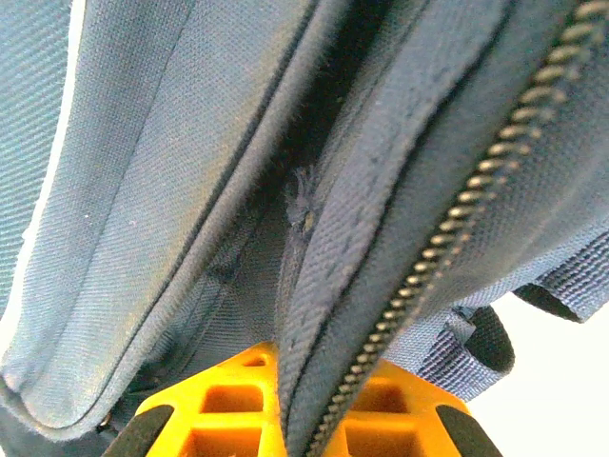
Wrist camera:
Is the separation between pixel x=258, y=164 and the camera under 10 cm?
Yes
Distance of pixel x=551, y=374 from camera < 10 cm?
No
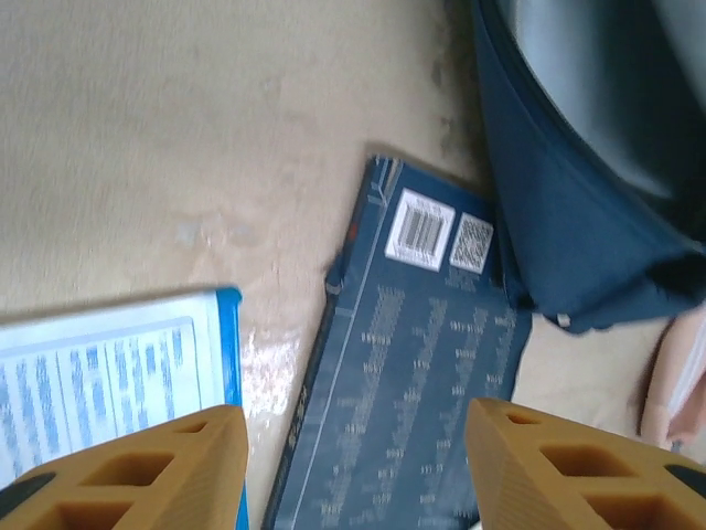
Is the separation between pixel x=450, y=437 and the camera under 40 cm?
Yes
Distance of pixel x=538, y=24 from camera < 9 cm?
No
